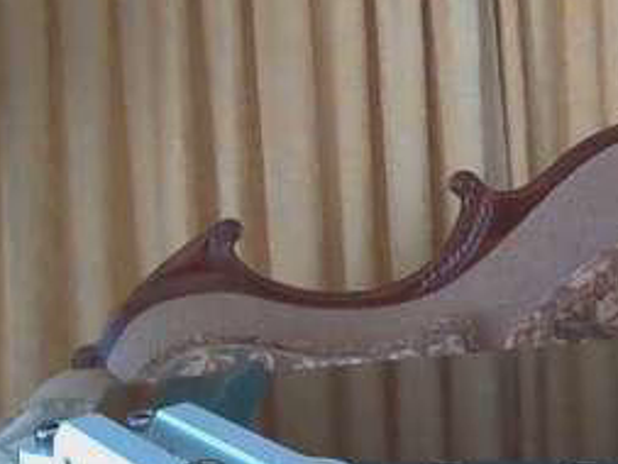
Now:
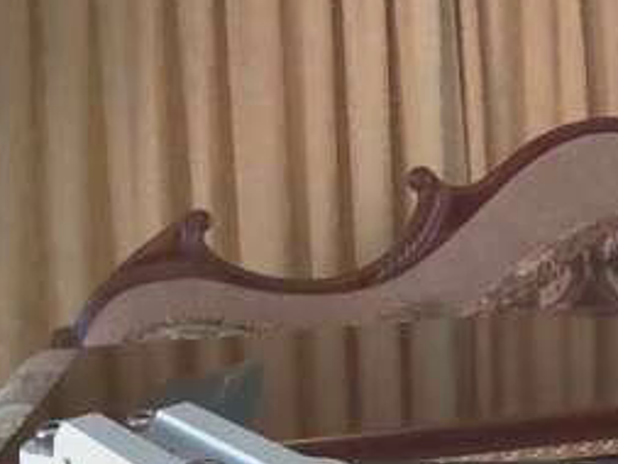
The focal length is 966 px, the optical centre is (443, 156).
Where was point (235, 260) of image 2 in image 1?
[267, 272]
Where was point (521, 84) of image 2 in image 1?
[565, 83]
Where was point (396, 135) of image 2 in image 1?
[434, 138]
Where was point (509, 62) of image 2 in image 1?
[550, 58]
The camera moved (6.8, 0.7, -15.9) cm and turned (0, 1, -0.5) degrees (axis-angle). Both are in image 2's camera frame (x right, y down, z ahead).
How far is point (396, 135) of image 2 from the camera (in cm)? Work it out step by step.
Match in image 1: (434, 138)
Lens distortion: small
Corrected for the turn = (434, 138) rotated by (0, -1, 0.5) degrees = (417, 138)
Shift in x = 417 - 396 = 21 px
Pixels from centre = 417 - 443 = -26 px
Depth = (focal length * move right - pixels from centre * move ahead) / shift = (966 * 6.8 - (-26) * (-15.9)) / 21 = (6568.8 - 413.4) / 21 = 6155.4 / 21 = 293.1 cm
